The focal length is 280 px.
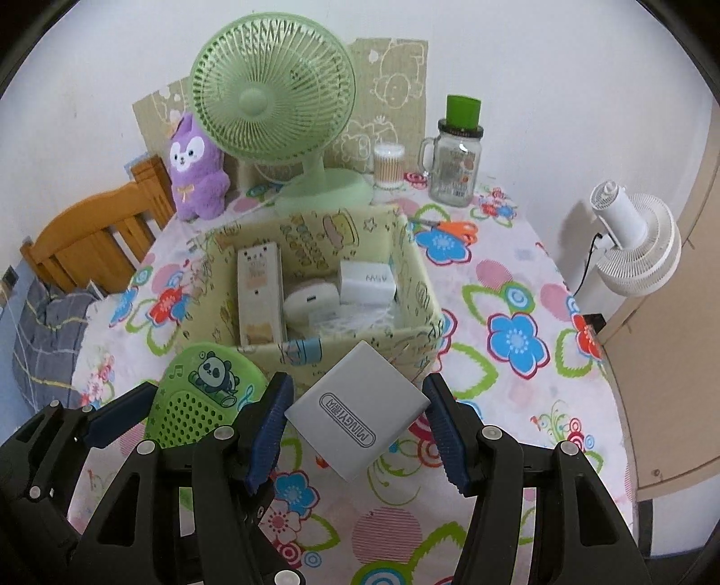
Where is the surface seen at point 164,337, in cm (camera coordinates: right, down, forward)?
(-25.7, 3.9, 30.3)

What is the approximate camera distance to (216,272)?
0.244 meters

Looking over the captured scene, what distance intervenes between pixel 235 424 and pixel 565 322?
1.198 ft

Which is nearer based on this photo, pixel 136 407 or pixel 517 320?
pixel 136 407

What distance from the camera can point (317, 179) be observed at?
0.422 metres

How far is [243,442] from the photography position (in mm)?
72

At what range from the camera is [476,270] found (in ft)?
1.113

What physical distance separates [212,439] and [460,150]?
1.454 feet

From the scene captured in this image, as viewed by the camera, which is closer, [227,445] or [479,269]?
[227,445]

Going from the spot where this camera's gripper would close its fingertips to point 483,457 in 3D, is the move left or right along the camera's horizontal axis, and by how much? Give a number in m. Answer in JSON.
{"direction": "right", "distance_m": 0.036}

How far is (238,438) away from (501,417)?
23.9cm

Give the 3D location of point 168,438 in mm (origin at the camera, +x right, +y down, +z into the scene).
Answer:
(-100, 69, 110)

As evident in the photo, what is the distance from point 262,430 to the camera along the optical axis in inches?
3.11

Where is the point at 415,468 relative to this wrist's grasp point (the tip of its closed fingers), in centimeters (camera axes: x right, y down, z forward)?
(4.8, 10.1, 7.7)

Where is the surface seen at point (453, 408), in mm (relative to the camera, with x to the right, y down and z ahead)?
(33, 35, 89)

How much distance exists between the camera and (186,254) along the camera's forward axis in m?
0.406

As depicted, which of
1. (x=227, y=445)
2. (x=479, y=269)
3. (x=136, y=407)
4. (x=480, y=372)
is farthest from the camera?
(x=479, y=269)

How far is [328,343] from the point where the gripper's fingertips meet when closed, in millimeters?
50

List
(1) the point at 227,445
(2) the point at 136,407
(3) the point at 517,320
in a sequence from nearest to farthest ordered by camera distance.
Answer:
(1) the point at 227,445 < (2) the point at 136,407 < (3) the point at 517,320

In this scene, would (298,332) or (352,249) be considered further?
(352,249)

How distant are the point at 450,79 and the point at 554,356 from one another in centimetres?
49.2

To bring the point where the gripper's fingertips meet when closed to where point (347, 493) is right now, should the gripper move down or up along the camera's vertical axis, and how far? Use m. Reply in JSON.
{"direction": "down", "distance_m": 0.120}

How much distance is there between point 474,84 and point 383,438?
22.95 inches

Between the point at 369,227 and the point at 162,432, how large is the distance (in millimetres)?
255

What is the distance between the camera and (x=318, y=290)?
9.81 inches

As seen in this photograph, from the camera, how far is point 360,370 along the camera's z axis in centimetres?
10.7

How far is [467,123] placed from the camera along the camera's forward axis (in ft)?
1.039
